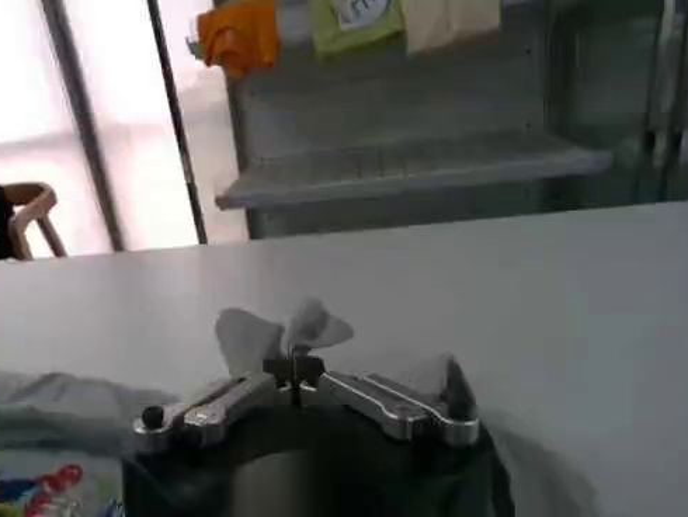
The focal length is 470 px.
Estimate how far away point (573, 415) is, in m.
0.257
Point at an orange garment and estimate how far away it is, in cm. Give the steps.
Pixel: (237, 27)
Opposite edges: (199, 42), (279, 35)
Size in pixels = sqrt((279 - 199)**2 + (42 - 35)**2) = 80 px
Real size ~ 18.5 cm
Depth = focal length * real size / size in pixels = 470 * 18.5 / 80 = 108.7 cm
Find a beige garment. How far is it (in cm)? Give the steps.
Pixel: (444, 21)
Opposite edges: (406, 26), (499, 26)
Size in pixels = 499 - 406 = 93 px
Real size ~ 18.6 cm
Depth = focal length * real size / size in pixels = 470 * 18.6 / 93 = 94.0 cm
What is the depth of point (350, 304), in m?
0.418
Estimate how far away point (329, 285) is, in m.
0.460
